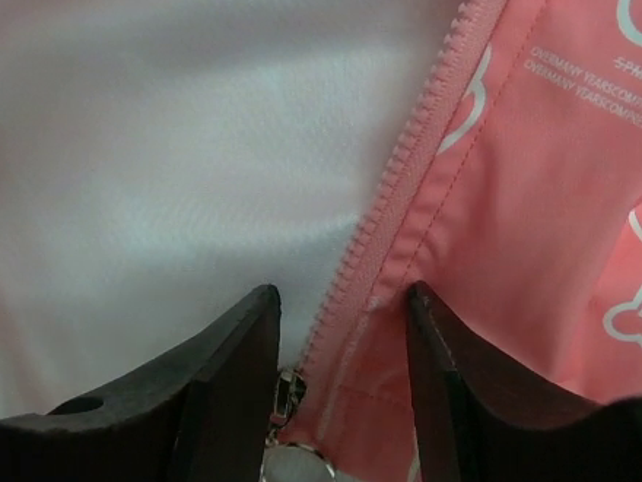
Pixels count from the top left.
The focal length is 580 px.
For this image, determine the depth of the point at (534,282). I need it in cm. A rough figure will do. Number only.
13

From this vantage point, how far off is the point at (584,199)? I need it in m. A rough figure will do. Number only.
0.13

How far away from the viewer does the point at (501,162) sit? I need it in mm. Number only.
129

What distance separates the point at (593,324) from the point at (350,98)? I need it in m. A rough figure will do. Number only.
0.08

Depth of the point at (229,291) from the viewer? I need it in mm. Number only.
148

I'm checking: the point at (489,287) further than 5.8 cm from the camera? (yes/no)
Yes

